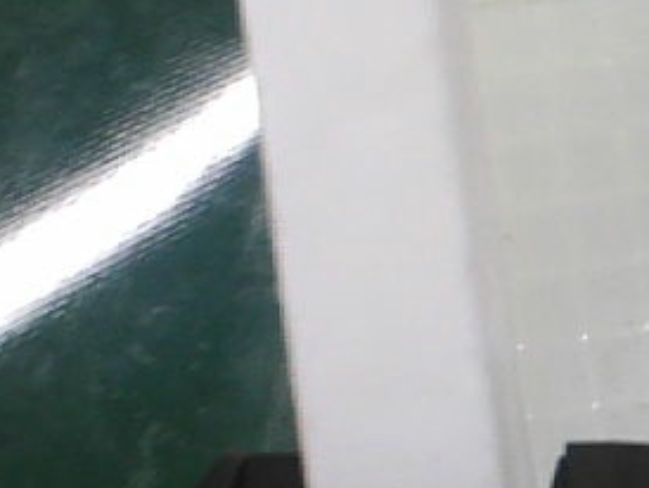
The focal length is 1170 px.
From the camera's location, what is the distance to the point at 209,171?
456 millimetres

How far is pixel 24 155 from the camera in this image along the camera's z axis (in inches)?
18.29

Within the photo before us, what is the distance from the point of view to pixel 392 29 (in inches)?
3.98

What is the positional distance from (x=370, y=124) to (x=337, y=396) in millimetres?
23

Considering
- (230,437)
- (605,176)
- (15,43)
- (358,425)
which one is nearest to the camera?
(358,425)

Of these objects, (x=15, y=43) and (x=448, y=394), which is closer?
(x=448, y=394)

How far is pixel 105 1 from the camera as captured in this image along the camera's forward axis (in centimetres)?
48.7

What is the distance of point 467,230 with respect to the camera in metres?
0.10

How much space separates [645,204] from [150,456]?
0.659 ft

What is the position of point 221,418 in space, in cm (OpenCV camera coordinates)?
(-3.6, 6.1, 42.0)

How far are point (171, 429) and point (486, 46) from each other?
183 mm

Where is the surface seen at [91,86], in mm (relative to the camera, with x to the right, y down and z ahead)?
(-91, -62, 473)

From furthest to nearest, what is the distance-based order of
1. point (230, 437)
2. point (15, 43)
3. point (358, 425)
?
point (15, 43) → point (230, 437) → point (358, 425)

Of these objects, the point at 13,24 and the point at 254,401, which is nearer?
the point at 254,401

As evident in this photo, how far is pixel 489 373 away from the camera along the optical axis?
0.10 meters

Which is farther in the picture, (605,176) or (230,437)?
(230,437)

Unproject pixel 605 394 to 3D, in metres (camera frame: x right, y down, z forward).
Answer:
(0.072, 0.039, 0.301)

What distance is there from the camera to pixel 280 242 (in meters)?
0.10

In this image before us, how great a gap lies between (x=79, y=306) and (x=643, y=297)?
0.22m

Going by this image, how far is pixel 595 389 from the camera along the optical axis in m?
0.30

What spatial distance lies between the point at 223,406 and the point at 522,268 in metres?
0.15

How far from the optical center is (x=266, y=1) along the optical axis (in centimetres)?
10.2

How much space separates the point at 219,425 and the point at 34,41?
0.18 m
